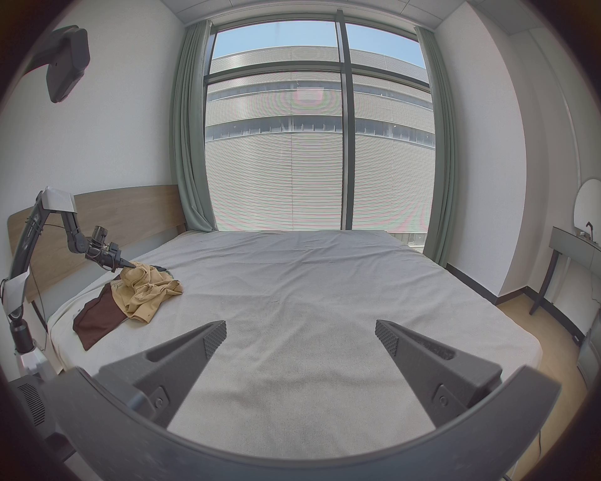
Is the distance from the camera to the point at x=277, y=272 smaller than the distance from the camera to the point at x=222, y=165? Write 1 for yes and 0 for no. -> 1
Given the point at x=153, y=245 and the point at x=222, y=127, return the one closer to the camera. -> point at x=153, y=245
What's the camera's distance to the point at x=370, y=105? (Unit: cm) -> 117.2
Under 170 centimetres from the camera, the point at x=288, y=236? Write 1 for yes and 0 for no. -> 1
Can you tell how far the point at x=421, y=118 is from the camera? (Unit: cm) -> 116.3
